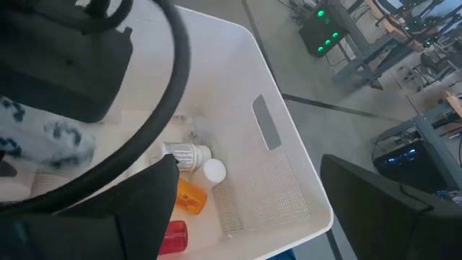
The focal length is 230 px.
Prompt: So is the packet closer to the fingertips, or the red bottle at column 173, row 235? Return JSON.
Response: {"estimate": "packet"}

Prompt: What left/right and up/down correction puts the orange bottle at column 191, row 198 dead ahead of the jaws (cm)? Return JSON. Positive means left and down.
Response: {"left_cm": 7.3, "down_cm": 18.0}

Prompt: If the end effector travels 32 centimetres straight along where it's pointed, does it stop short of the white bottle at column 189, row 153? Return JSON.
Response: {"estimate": false}

